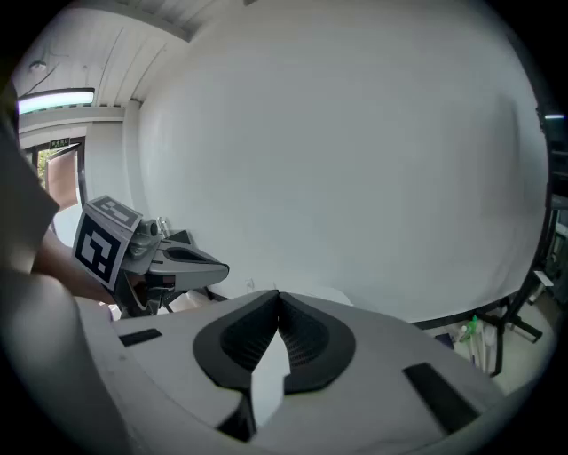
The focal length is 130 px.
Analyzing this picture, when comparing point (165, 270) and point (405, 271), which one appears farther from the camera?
point (405, 271)

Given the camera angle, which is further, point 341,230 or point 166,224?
point 166,224

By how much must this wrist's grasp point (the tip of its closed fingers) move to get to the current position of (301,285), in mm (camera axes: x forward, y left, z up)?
(649, -104, -303)

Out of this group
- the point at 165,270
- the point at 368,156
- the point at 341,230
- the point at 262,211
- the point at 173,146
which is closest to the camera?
the point at 165,270

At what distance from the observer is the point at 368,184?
0.476m

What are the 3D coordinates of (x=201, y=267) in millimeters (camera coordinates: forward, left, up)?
(159, 111, -55)

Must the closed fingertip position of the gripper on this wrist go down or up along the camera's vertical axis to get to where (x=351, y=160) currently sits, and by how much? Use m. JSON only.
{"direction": "up", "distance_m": 0.316}

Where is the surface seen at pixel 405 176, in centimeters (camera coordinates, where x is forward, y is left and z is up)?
(40.5, -47.3, 19.5)

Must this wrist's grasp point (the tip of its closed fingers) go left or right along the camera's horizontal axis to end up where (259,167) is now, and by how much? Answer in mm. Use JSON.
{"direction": "left", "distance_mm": 120}

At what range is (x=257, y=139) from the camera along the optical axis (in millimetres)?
591

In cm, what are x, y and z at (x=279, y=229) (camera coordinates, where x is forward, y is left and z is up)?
(70.2, 3.0, -2.0)

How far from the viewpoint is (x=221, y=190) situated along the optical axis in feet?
2.522

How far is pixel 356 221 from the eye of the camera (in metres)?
0.540

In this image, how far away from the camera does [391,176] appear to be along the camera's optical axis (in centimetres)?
42.9

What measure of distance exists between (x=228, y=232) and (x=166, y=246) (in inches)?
27.37

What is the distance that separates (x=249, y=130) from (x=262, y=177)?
26.0 centimetres

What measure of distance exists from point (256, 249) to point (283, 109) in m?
0.753

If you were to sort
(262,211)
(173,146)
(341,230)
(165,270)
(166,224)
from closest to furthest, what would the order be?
(165,270), (341,230), (262,211), (173,146), (166,224)

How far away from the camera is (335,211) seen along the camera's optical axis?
1.857 ft

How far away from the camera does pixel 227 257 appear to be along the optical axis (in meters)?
0.920

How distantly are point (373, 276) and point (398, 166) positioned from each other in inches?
19.96

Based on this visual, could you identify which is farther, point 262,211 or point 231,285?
point 231,285

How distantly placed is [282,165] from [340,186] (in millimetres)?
276

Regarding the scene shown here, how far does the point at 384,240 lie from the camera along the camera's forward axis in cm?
50.8

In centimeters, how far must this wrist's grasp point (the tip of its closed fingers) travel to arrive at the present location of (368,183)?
55.1

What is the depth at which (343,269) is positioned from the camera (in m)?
0.622

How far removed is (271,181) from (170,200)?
3.764ft
